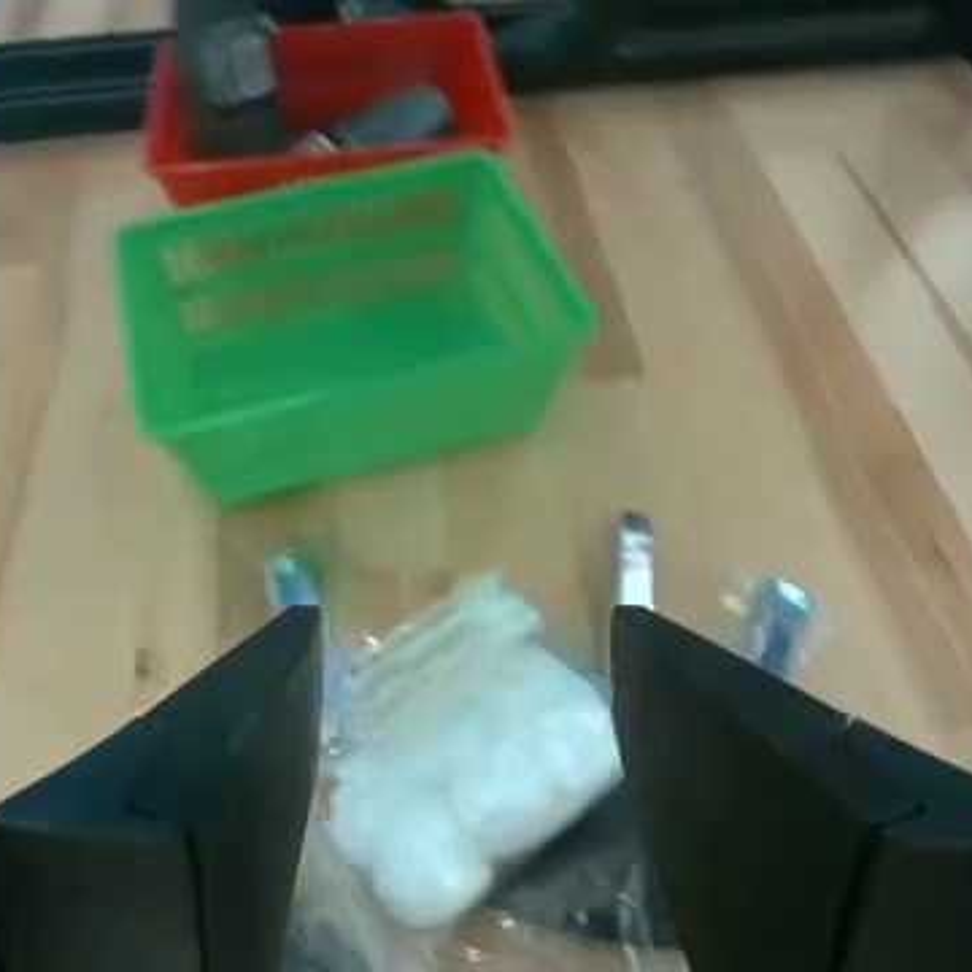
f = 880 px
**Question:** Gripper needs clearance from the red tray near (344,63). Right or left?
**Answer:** right

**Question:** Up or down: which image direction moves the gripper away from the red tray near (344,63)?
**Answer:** down

